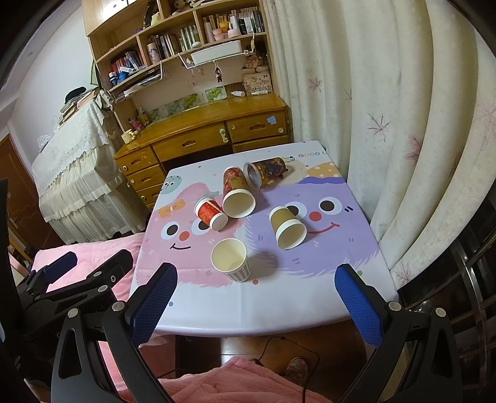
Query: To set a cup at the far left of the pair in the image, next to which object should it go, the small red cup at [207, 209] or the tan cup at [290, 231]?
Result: the small red cup
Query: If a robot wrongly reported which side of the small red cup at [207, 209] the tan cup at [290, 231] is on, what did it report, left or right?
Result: left
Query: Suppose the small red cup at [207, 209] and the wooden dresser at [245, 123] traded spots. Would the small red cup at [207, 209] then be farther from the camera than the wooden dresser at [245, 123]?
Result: yes
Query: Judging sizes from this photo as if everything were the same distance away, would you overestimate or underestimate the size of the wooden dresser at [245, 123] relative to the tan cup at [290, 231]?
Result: underestimate
